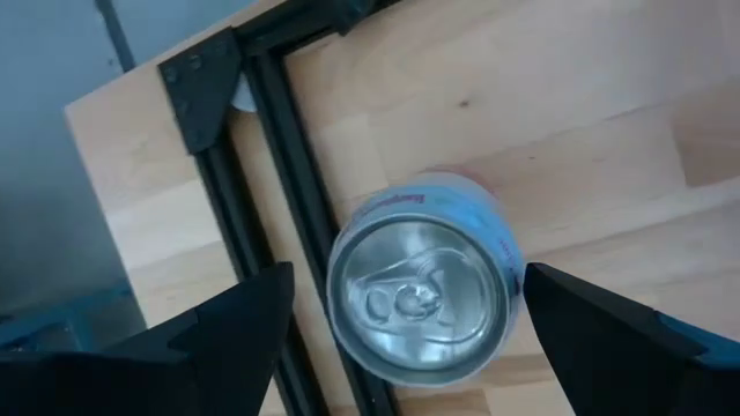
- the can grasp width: 0.064 m
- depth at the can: 0.111 m
